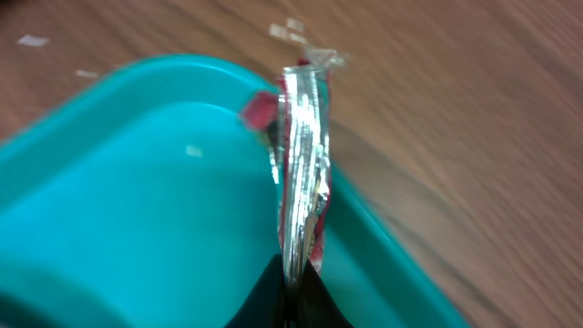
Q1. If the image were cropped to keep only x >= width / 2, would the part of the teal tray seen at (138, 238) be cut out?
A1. yes

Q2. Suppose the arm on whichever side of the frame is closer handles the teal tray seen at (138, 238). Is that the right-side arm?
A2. no

